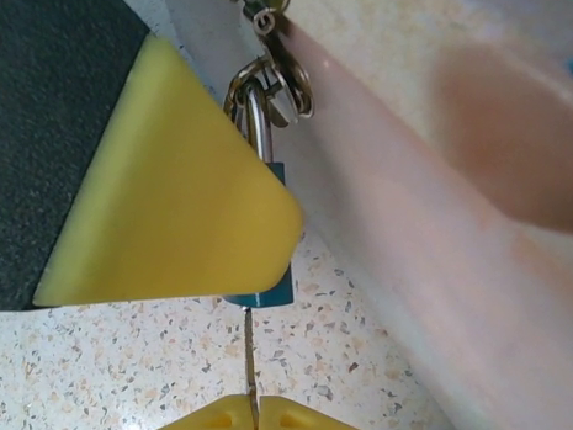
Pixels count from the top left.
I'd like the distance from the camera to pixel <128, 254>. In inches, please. 2.3 in
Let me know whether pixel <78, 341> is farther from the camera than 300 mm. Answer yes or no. No
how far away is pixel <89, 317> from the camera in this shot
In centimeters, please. 19.7 cm
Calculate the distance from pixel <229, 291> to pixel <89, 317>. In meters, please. 0.142 m
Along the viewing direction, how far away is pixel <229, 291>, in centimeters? 8.0 cm
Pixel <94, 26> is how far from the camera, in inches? 2.0 in
